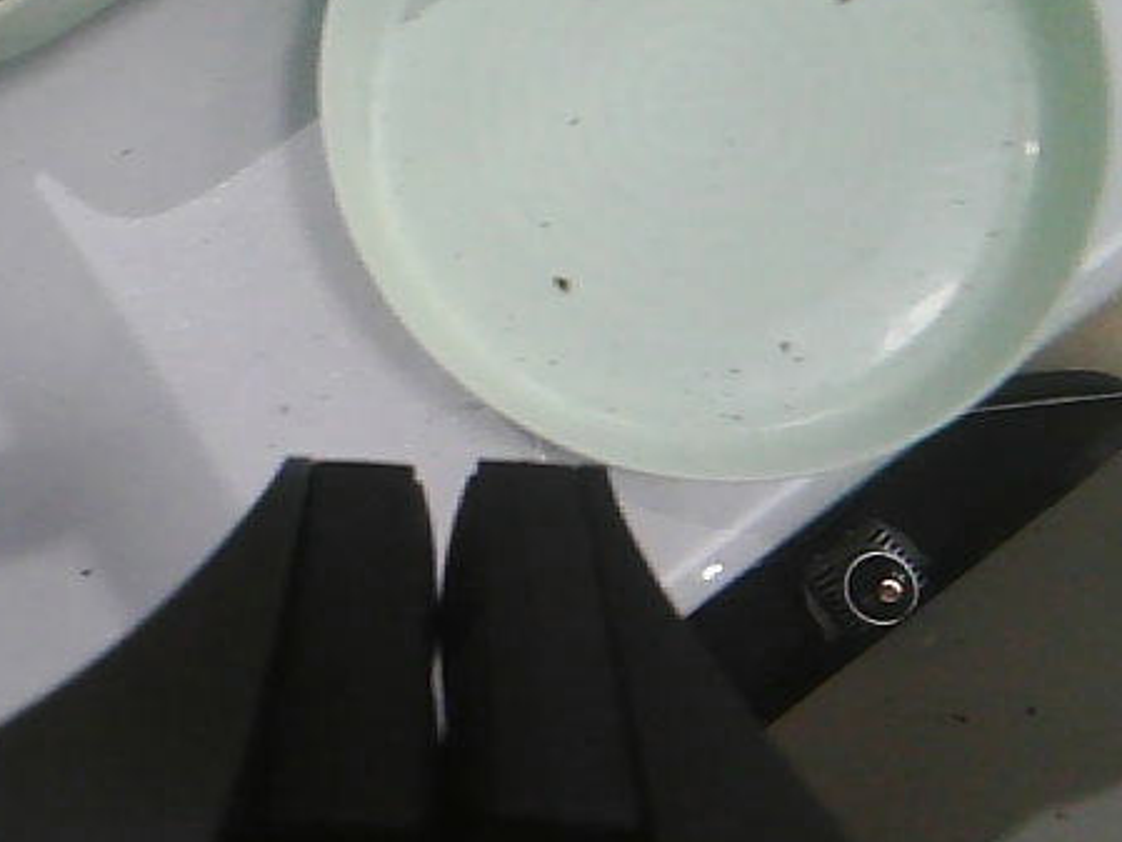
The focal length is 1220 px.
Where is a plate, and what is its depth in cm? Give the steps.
Position in the image: (720, 101)
Edges: (323, 103), (1108, 103)
Apparent span = 1108 - 323 = 785 px
Actual span: about 18.5 cm
Depth = focal length * actual span / apparent span = 1220 * 18.5 / 785 = 28.8 cm
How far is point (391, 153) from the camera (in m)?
0.309
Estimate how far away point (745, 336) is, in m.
0.299
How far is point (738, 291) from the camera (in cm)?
30.0
